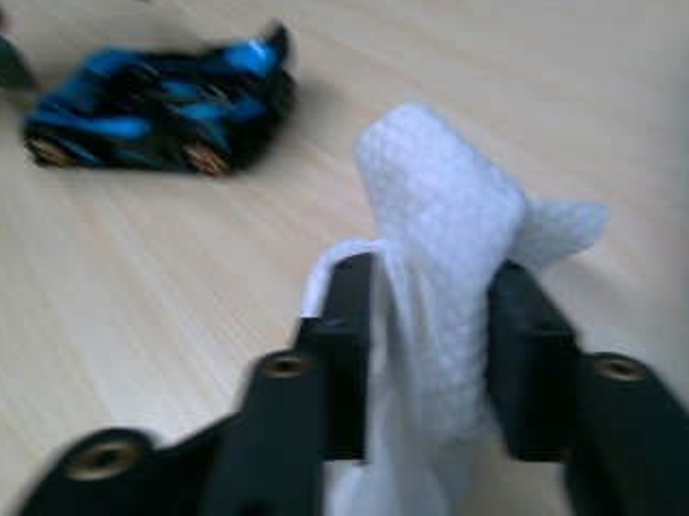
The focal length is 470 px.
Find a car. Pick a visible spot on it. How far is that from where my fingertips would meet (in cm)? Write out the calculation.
Where the fingertips would meet: pixel (414, 292), depth ≈ 11.2 cm
Car: pixel (165, 100), depth ≈ 20.3 cm
Forward = object depth - fingertip depth = 20.3 - 11.2 = 9.1 cm
Right of the fingertips ≈ -10.1 cm
Down from the fingertips ≈ -7.7 cm
Straight-line distance = √(forward² + right² + down²) = √(9.1² + (-10.1)² + (-7.7)²) = 15.6 cm
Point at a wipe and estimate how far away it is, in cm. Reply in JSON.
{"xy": [443, 180], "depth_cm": 9.7}
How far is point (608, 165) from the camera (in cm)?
17.3
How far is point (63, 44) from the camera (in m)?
0.319
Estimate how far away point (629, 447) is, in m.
0.054
